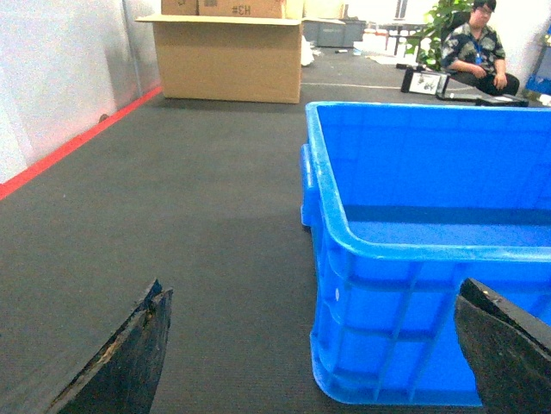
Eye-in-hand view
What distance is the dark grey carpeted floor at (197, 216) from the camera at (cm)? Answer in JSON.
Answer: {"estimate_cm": 53.9}
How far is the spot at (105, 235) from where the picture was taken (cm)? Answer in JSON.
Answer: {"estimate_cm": 49.0}
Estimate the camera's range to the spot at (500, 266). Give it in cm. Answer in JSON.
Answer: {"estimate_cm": 20.6}
